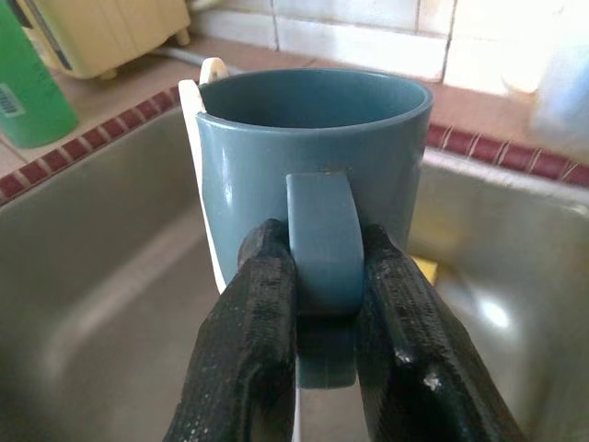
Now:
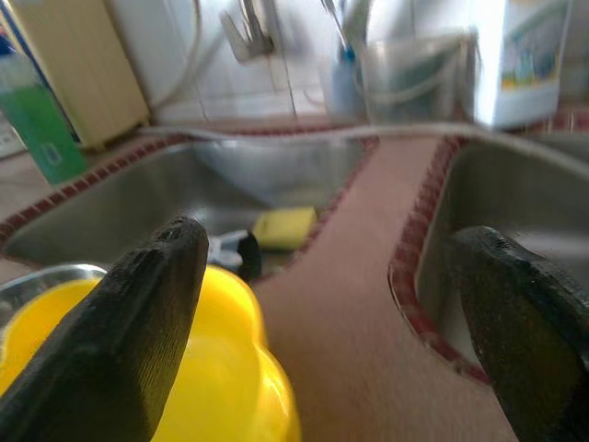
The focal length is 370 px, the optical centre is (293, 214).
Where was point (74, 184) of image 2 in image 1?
[44, 159]
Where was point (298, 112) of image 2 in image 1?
[447, 83]
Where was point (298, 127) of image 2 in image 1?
[454, 130]
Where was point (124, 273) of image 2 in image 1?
on the gripper
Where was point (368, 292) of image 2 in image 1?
out of view
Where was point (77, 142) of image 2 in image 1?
[68, 70]
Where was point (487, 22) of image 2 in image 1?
out of view
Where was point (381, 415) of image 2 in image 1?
out of view
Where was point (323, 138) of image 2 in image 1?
[514, 184]
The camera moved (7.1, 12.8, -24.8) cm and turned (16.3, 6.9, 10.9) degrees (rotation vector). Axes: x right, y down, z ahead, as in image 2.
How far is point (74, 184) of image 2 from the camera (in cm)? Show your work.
In image 1: (44, 159)
Lens distortion: small
Corrected for the turn = (44, 159) rotated by (-16.3, -6.9, -10.9) degrees = (-28, 323)
Disparity in y = 323 - 184 = 139 px
Pixels from centre = 323 - 214 = 109 px
Depth = (focal length · move down - pixels from centre · move ahead) / disparity = (370 · 12.8 - 109 · (-24.8)) / 139 = (4736 - (-2703.2)) / 139 = 7439.2 / 139 = 53.5 cm
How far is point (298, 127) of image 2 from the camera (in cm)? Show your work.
In image 1: (454, 130)
Lens distortion: small
Corrected for the turn = (454, 130) rotated by (-16.3, -6.9, -10.9) degrees = (392, 215)
Disparity in x = 392 - 298 = 94 px
Pixels from centre = 392 - 293 = 99 px
Depth = (focal length · move right - pixels from centre · move ahead) / disparity = (370 · 7.1 - 99 · (-24.8)) / 94 = (2627 - (-2455.2)) / 94 = 5082.2 / 94 = 54.1 cm
